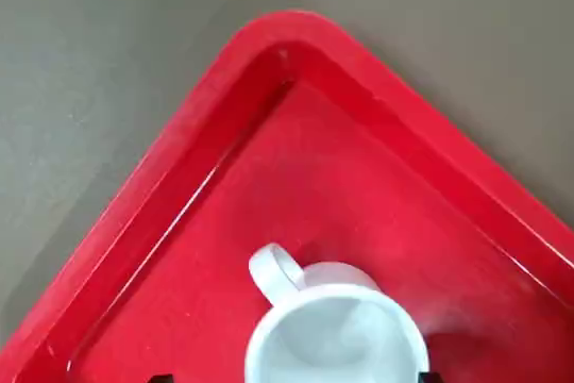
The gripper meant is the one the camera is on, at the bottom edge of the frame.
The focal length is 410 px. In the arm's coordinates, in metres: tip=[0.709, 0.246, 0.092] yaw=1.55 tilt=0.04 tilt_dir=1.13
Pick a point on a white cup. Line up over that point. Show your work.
White cup: at (336, 355)
Going straight down, the gripper lands at: (302, 318)
Error right in the picture ≈ 0.018 m
Error up in the picture ≈ -0.020 m
Picture right, in the arm's axes = (cos(yaw), sin(yaw)) = (cos(1.55), sin(1.55)) = (0.021, 1.000)
Picture up, in the arm's axes = (-sin(yaw), cos(yaw)) = (-1.000, 0.021)
Move = error right × picture right + error up × picture up = 0.018 × (0.021, 1.000) + (-0.020) × (-1.000, 0.021) = (0.020, 0.018) m
New position = tip + move = (0.709, 0.246) + (0.020, 0.018) = (0.729, 0.264) m
Distance to move = √(0.020² + 0.018²) = 0.027 m
Already lined up (within 0.02 m)? 0.027 ≥ 0.02, so no
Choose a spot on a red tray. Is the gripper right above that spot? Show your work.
Red tray: at (298, 146)
Going straight down, the gripper lands at: (302, 318)
Error right in the picture ≈ -0.001 m
Error up in the picture ≈ 0.091 m
Picture right, in the arm's axes = (cos(yaw), sin(yaw)) = (cos(1.55), sin(1.55)) = (0.021, 1.000)
Picture up, in the arm's axes = (-sin(yaw), cos(yaw)) = (-1.000, 0.021)
Move = error right × picture right + error up × picture up = -0.001 × (0.021, 1.000) + 0.091 × (-1.000, 0.021) = (-0.091, 0.001) m
New position = tip + move = (0.709, 0.246) + (-0.091, 0.001) = (0.618, 0.247) m
Distance to move = √((-0.091)² + 0.001²) = 0.091 m
Lined up (within 0.02 m)? 0.091 ≥ 0.02, so no
